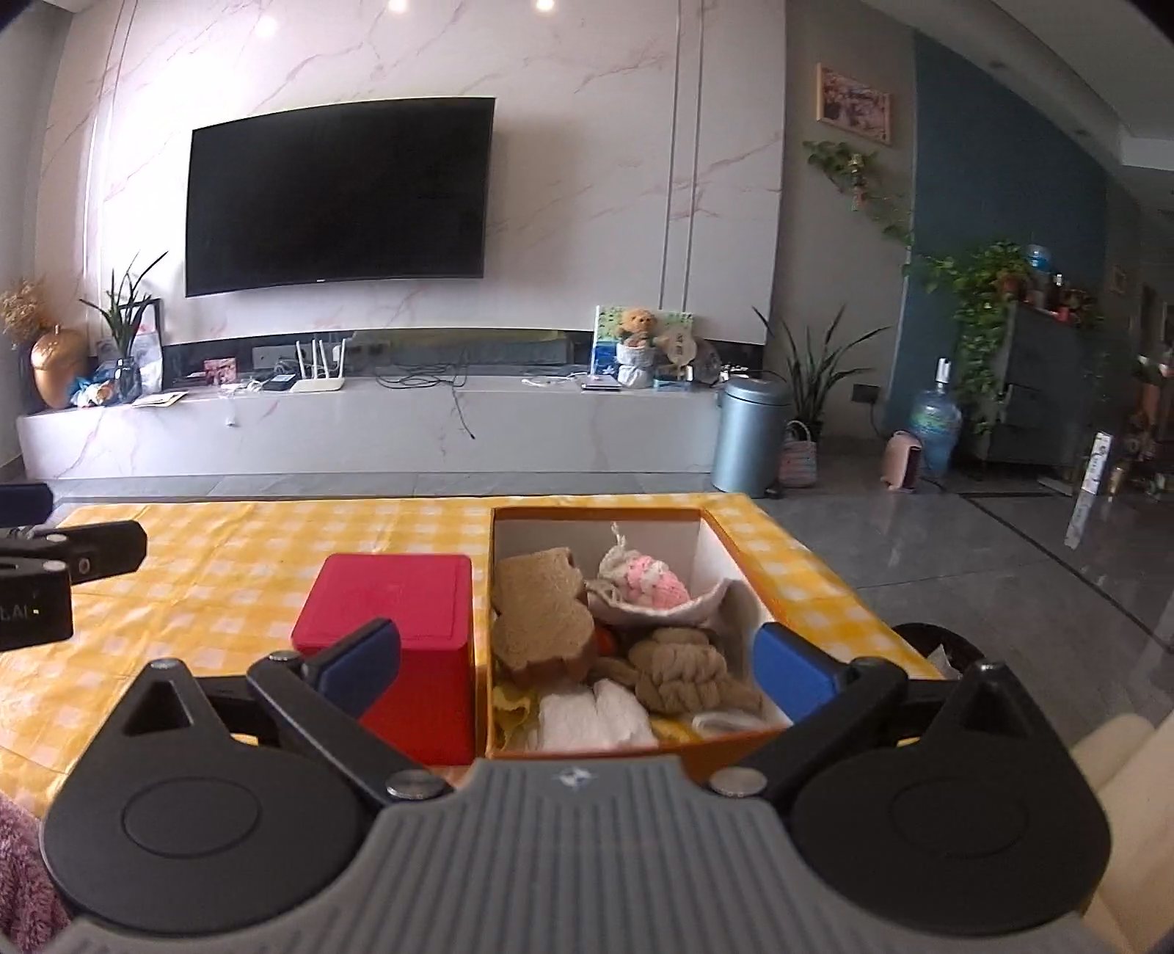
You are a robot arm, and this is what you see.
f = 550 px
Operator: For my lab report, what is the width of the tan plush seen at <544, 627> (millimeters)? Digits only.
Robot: 71
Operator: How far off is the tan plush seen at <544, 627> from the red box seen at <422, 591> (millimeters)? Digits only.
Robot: 88
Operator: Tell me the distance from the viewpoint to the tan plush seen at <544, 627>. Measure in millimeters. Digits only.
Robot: 377
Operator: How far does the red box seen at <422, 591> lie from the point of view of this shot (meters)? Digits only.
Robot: 0.362
